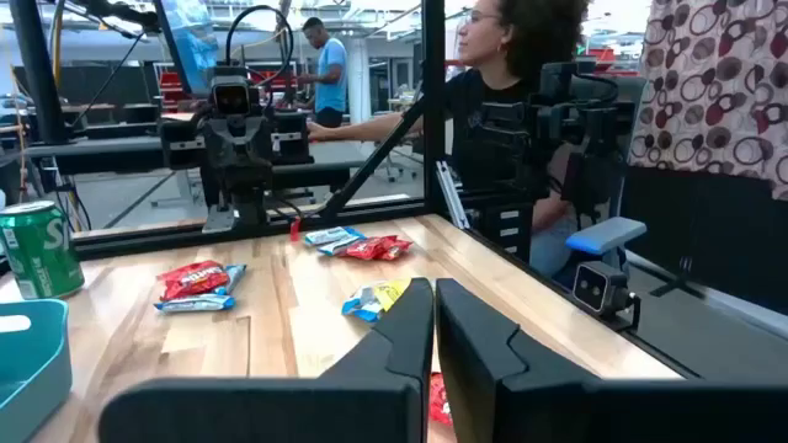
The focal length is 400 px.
State the lateral offset of the teal bin at (x=33, y=348) with respect to the gripper tips.
Options: 34 centimeters to the left | 34 centimeters to the right
Answer: 34 centimeters to the left
How far in the gripper's pointing direction does the teal bin at (x=33, y=348) lie beyond the fingertips?
Options: 30 centimeters | 20 centimeters
Answer: 20 centimeters
What vertical jog, in the gripper frame, puts the fingertips in line with the teal bin at (x=33, y=348)?
Options: 17 centimeters down | 17 centimeters up
Answer: 17 centimeters down
